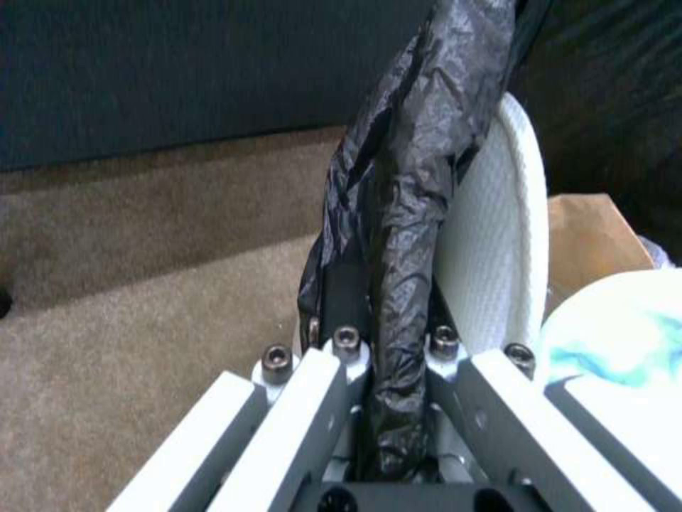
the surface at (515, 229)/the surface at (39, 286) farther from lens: The surface at (39, 286)
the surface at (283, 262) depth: 49.4 cm
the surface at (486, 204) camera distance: 12.8 cm
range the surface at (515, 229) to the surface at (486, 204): 1.7 cm
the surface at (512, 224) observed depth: 11.5 cm
